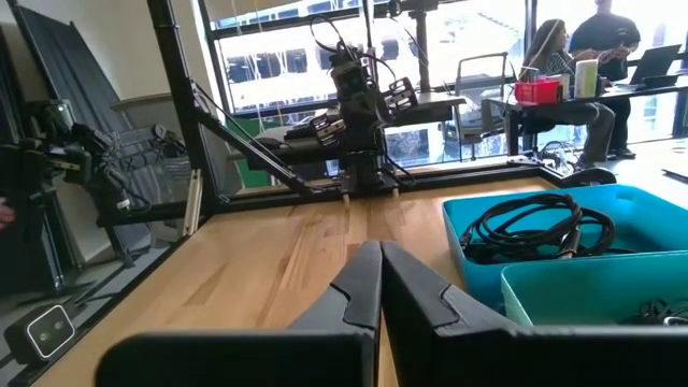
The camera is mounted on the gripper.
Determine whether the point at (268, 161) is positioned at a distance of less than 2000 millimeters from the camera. yes
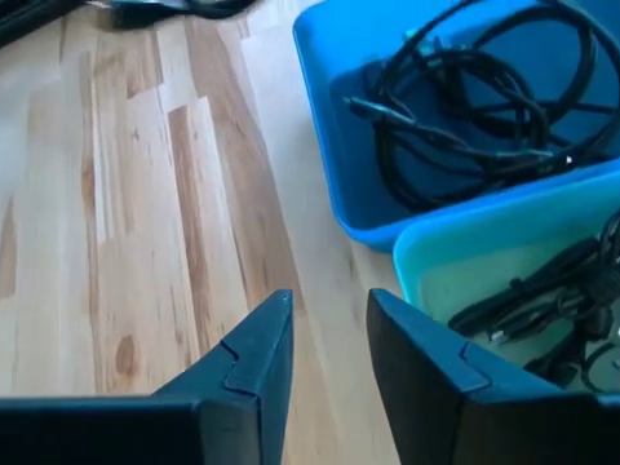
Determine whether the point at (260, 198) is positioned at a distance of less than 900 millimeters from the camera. yes
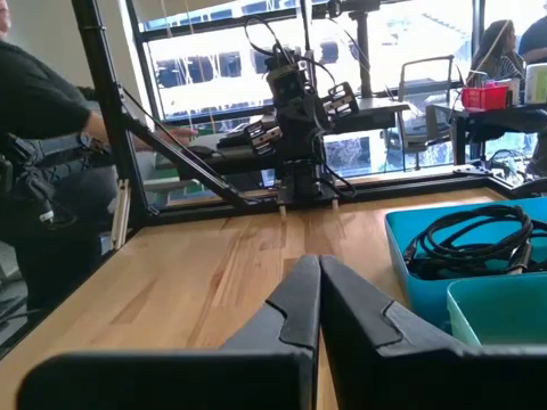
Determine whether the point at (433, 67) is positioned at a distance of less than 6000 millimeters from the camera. yes
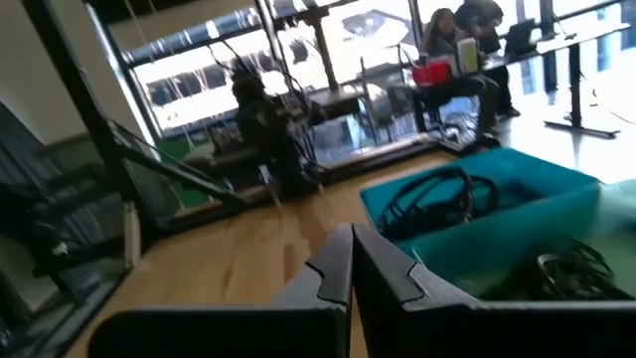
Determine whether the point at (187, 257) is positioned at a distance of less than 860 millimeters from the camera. yes
